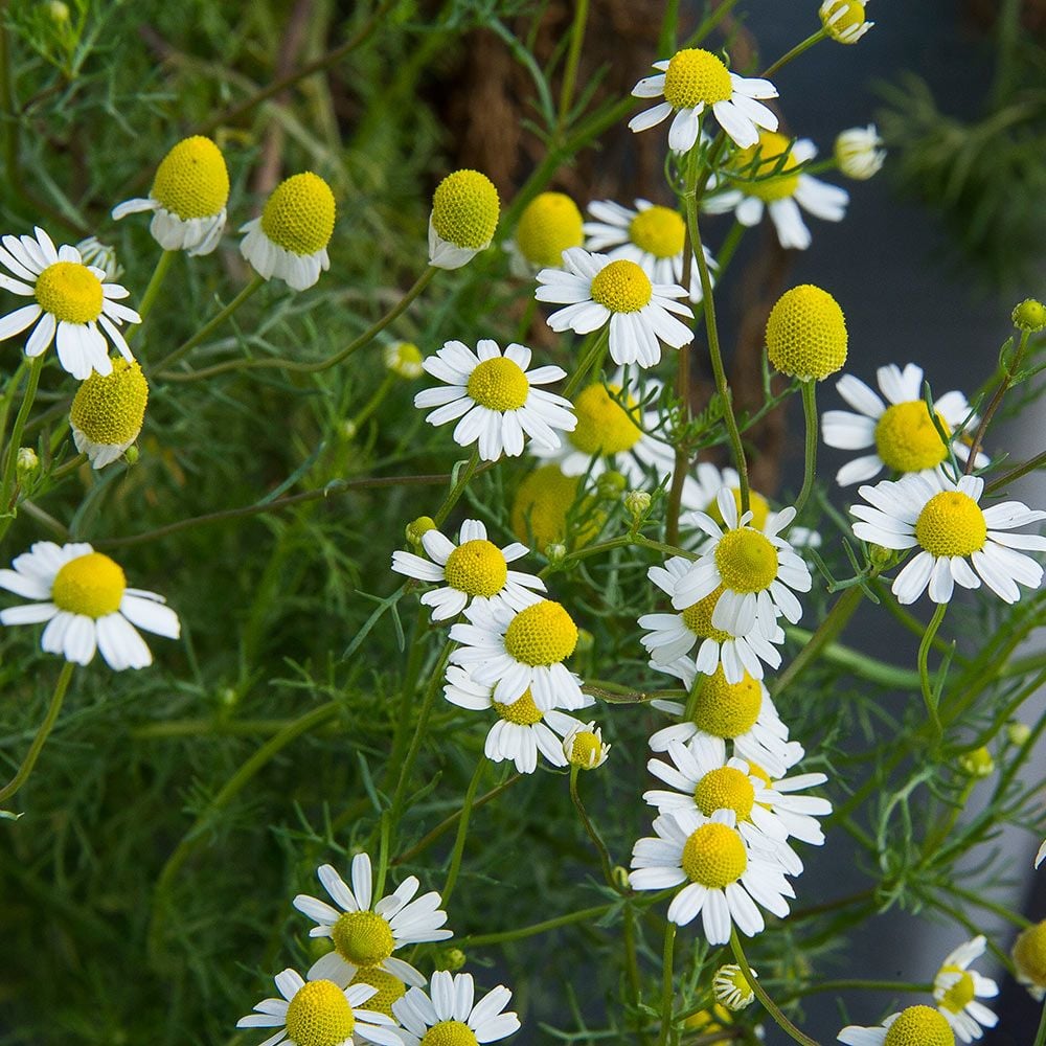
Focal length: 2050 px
Question: Could you tell me how far apart the yellow conical disc floret at (806, 334) and the chamomile flower head at (496, 399) really are? Tell me briefly.
Answer: Looks like 3.8 cm.

Question: What would the chamomile flower head at (496, 399) measure tip to tip? Answer in a sentence.
Answer: My estimate is 2.0 cm.

Question: How wide should I open the fingers to get around the yellow conical disc floret at (806, 334)? Tell me briefly.
Answer: 0.9 cm, roughly.

